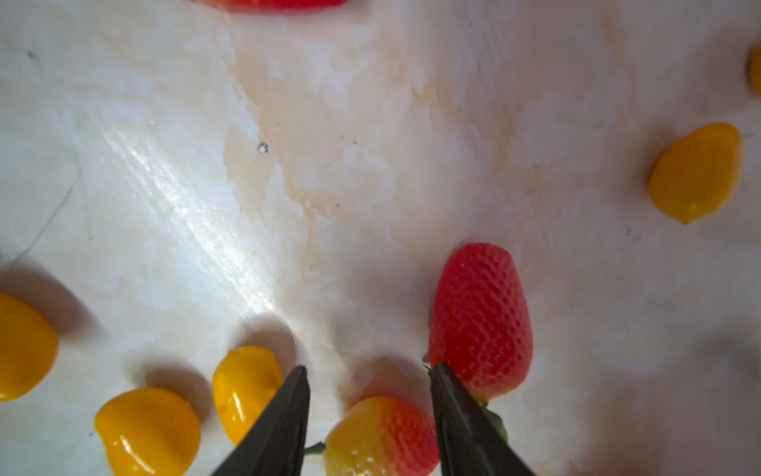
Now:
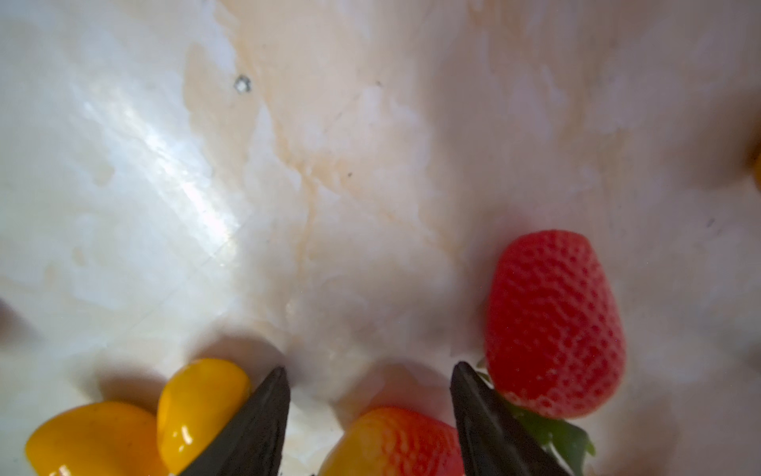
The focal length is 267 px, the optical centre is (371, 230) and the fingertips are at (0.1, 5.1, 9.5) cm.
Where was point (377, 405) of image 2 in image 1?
[372, 392]
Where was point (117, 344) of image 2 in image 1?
[163, 340]
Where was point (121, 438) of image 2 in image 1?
[165, 413]
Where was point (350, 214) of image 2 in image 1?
[339, 234]
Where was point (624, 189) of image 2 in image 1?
[549, 207]
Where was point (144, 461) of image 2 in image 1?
[182, 432]
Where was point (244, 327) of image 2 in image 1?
[261, 323]
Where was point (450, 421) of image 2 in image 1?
[429, 412]
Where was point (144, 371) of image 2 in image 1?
[181, 363]
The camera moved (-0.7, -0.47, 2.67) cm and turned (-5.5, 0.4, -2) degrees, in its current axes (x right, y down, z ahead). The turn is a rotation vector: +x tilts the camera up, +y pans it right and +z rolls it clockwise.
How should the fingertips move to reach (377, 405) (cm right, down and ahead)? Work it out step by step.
Match in image 1: (372, 392)
Lens distortion: small
Corrected for the turn = (372, 392) rotated by (5.5, -0.4, 2) degrees = (365, 359)
Parallax in y = 359 - 405 = -46 px
Pixels from centre = 359 - 230 = 129 px
Depth = (focal length · move down - pixels from centre · move ahead) / parallax = (267 · (-0.47) - 129 · 2.67) / (-46) = (-125.49 - 344.43) / (-46) = -469.92 / (-46) = 10.2 cm
Right of the camera ≈ 0.2 cm
Down from the camera ≈ 6.3 cm
Offset = (right, down, depth) - fingertips = (0.2, 6.3, 10.2) - (0.1, 5.1, 9.5) = (0.1, 1.2, 0.7) cm
Is that point where the fingertips would close? maybe
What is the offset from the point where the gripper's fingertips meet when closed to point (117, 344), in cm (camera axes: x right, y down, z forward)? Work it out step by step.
Match in image 1: (163, 340)
Lens distortion: small
Corrected for the turn = (163, 340) rotated by (5.5, -0.4, 2) degrees = (164, 305)
Parallax in x = 164 - 117 = 47 px
Pixels from centre = 164 - 371 = -207 px
Depth = (focal length · move right - pixels from centre · move ahead) / parallax = (267 · (-0.7) - (-207) · 2.67) / 47 = (-186.9 - (-552.69)) / 47 = 365.79 / 47 = 7.8 cm
Right of the camera ≈ -7.4 cm
Down from the camera ≈ 3.1 cm
Offset = (right, down, depth) - fingertips = (-7.4, 3.1, 7.8) - (0.1, 5.1, 9.5) = (-7.5, -2.0, -1.7) cm
Is that point where the fingertips would close? no
